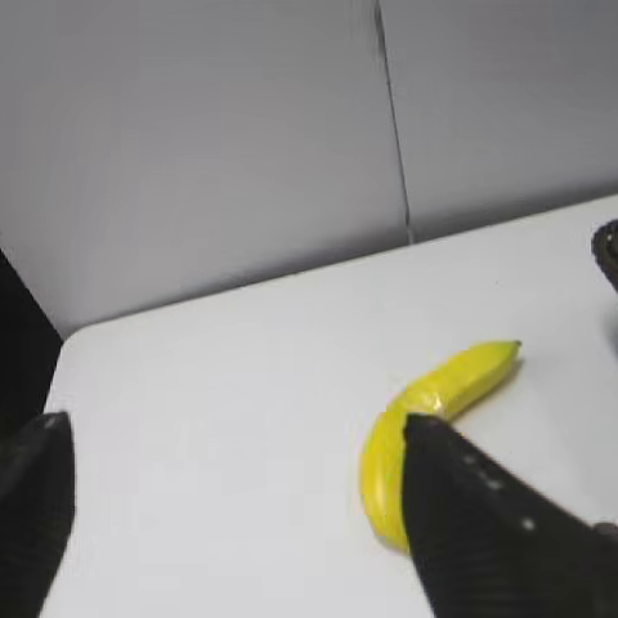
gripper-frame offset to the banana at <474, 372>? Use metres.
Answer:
Right: 0.168 m, down: 0.133 m, forward: 0.291 m
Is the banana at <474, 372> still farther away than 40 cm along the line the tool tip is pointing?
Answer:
No
